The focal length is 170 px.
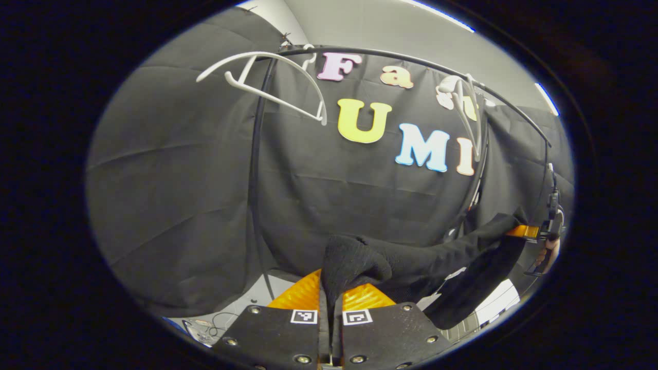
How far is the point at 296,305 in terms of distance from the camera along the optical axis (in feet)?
0.233

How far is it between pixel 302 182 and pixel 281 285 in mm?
901

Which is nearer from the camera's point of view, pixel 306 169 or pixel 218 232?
pixel 218 232

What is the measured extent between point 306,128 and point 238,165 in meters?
0.442

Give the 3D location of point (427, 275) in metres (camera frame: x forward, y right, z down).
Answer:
(0.176, 0.146, 0.147)

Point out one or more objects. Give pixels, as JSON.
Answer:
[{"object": "clothes rail", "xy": [410, 59]}]

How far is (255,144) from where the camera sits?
0.345 m

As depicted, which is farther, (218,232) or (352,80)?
(352,80)

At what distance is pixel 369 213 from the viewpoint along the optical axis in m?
0.936

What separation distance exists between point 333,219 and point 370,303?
90.7cm

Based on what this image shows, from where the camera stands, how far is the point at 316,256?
1.049 meters

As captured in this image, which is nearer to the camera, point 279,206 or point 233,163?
point 233,163

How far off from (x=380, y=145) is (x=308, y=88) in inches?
25.08

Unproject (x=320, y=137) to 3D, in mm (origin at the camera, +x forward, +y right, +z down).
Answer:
(892, -46, -317)

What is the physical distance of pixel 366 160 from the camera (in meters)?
0.892

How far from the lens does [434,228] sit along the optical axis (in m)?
0.903

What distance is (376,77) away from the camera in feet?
2.767

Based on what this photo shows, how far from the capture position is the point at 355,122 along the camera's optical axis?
907mm
